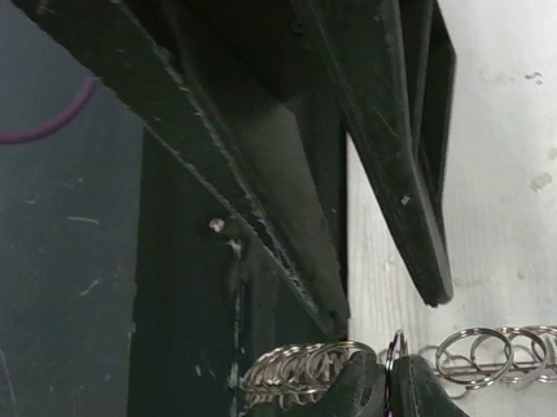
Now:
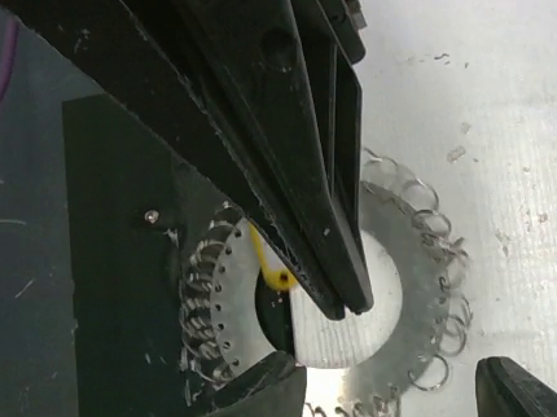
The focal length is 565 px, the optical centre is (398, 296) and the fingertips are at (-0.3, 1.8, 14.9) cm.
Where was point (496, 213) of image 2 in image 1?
out of view
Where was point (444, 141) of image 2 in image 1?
[529, 167]
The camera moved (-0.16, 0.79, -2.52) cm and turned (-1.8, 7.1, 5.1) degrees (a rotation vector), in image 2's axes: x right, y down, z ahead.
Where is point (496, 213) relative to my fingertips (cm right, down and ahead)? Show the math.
In image 1: out of view, so can't triangulate
Estimated depth: about 32.4 cm
Right of the camera = (x - centre x) * depth / focal length = (496 - 398) * 32.4 / 565 = 5.6 cm
Down from the camera = (y - centre y) * depth / focal length = (213 - 296) * 32.4 / 565 = -4.8 cm
From the fingertips = (right, down, depth) - fingertips = (5.6, -4.8, 32.4) - (-0.3, 1.8, 14.9) = (5.9, -6.6, 17.5) cm
Between the fingers? no
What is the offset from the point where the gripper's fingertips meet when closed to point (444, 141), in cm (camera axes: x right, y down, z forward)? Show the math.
In image 1: (529, 167)
Lens distortion: small
With the camera's turn undone = (529, 167) rotated by (1.8, -7.1, -5.1) degrees = (445, 143)
Shift in y = 143 - 141 = 2 px, too small to triangulate
Estimated depth: about 33.3 cm
Right of the camera = (x - centre x) * depth / focal length = (444 - 398) * 33.3 / 565 = 2.7 cm
Down from the camera = (y - centre y) * depth / focal length = (141 - 296) * 33.3 / 565 = -9.1 cm
From the fingertips = (right, down, depth) - fingertips = (2.7, -9.1, 33.3) - (-0.3, 1.8, 14.9) = (3.0, -10.9, 18.4) cm
Between the fingers? no
